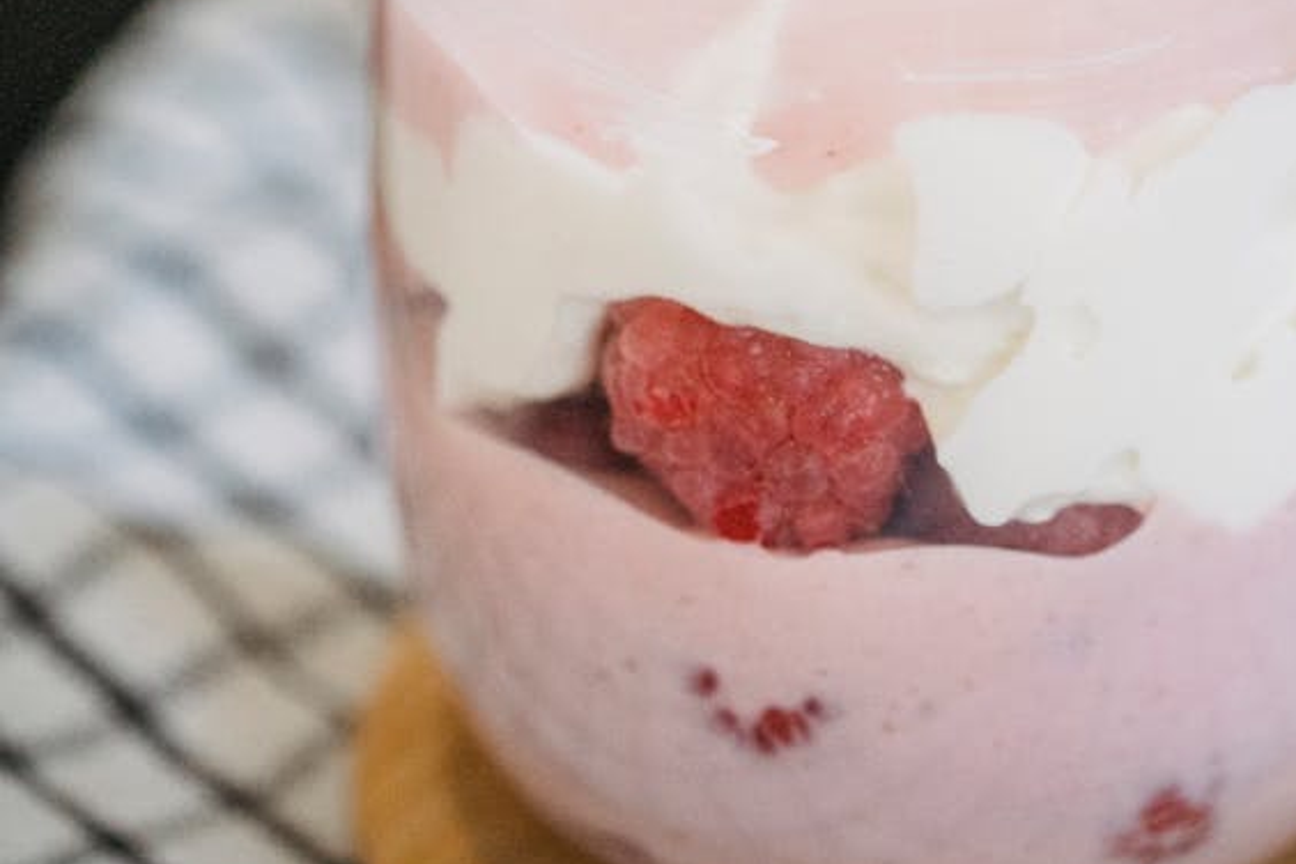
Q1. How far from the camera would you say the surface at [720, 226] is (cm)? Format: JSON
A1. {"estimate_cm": 33.5}

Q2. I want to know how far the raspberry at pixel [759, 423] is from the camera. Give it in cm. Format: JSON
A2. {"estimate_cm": 33.6}

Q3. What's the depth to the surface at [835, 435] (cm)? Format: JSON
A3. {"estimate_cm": 33.6}

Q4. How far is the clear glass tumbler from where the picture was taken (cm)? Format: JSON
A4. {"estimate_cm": 33.2}

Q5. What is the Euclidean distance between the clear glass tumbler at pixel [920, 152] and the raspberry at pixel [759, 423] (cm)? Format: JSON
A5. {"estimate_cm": 2.2}

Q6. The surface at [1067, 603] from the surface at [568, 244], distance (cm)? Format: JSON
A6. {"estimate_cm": 4.3}

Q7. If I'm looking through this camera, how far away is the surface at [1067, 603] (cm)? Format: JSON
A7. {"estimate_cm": 34.6}

